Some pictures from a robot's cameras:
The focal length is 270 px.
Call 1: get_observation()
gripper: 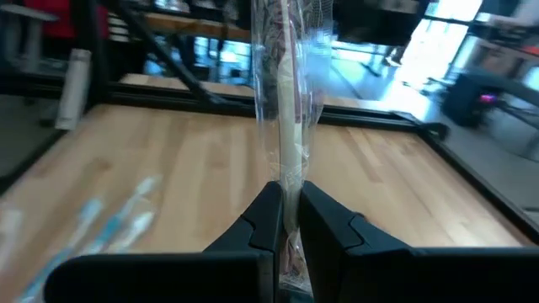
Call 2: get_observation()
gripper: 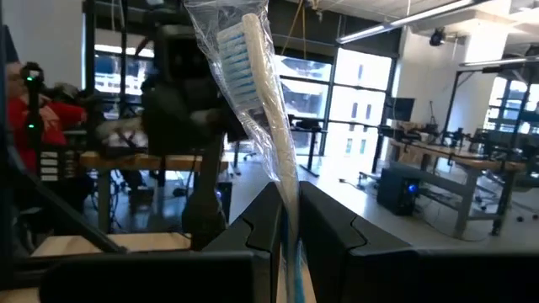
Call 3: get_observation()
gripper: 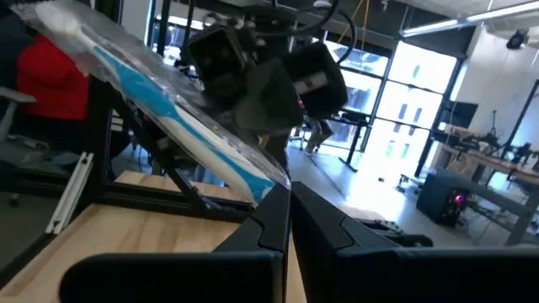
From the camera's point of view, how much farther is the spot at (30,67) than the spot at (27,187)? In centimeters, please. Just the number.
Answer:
104.2
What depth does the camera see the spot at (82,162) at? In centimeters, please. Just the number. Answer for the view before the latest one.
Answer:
139.1
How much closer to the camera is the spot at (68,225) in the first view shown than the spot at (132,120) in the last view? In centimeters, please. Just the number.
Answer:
21.3
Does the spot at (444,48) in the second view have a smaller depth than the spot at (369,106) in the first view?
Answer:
Nope.
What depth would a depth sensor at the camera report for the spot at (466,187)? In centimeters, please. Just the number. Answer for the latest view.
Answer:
296.8
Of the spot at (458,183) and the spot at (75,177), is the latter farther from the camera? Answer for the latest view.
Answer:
Nope.
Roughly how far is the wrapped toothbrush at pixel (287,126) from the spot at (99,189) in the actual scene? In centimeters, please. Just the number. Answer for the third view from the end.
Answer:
34.5
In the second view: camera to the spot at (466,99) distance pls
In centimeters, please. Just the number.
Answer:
357.5
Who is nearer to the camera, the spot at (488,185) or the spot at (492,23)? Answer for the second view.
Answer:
spot at (488,185)
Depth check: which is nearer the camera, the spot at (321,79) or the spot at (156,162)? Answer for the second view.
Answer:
spot at (156,162)
